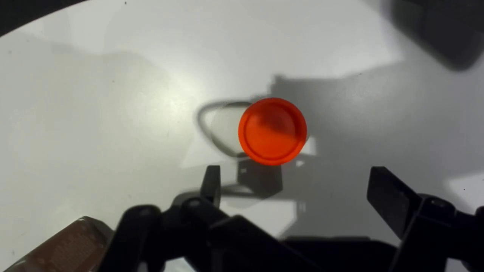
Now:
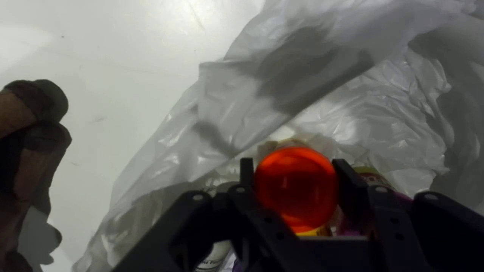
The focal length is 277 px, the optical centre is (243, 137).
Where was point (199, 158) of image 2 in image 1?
out of view
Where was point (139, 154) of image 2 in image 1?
out of view
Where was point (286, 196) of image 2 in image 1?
out of view
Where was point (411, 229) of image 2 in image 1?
on the gripper
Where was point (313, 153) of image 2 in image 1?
out of view
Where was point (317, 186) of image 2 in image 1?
out of view
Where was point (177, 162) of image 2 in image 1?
out of view
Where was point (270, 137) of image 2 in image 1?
out of view
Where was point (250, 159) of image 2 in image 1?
on the gripper
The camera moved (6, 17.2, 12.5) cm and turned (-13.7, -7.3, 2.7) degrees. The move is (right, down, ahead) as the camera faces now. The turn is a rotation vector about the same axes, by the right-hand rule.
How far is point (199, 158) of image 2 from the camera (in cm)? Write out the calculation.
In image 1: out of view, so can't triangulate
Estimated depth ≈ 20.2 cm
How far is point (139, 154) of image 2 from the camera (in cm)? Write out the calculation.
In image 1: out of view, so can't triangulate
Estimated depth ≈ 22.4 cm
